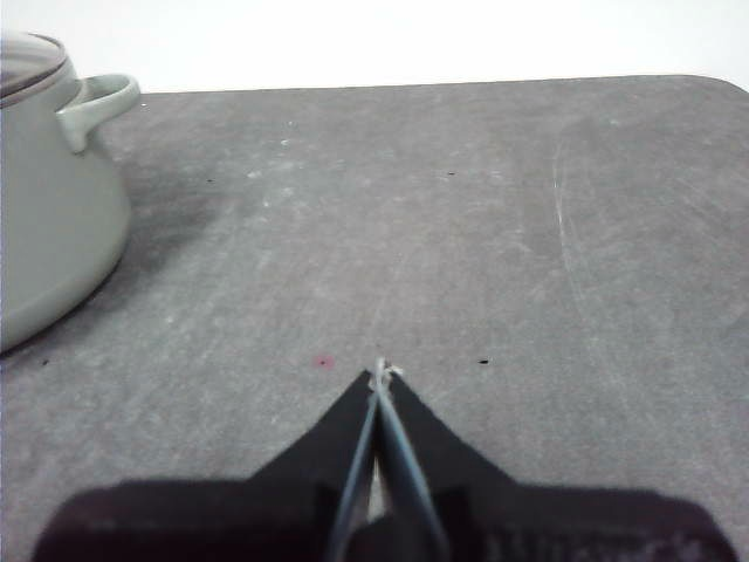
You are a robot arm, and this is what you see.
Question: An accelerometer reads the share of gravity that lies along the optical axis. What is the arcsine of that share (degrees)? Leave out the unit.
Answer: 36

